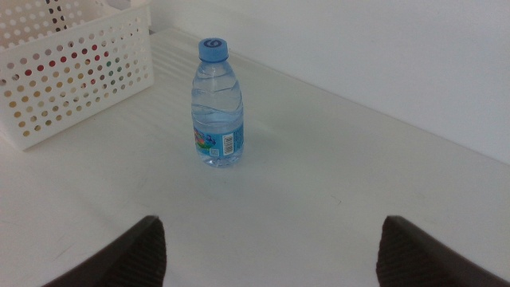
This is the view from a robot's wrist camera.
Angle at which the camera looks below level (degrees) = 40
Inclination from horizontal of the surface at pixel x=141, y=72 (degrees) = 84
